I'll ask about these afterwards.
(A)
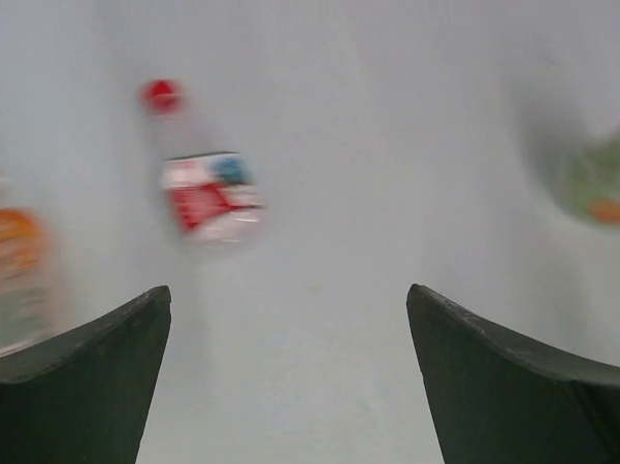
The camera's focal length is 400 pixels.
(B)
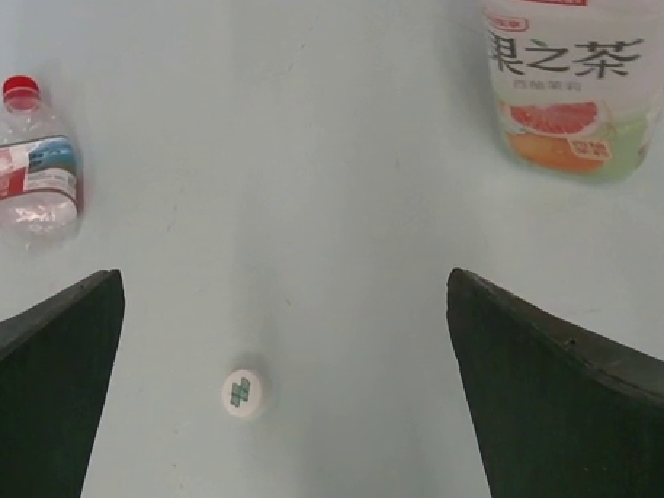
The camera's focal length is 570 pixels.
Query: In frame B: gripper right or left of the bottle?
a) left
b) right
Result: b) right
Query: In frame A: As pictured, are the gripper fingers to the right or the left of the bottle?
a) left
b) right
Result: b) right
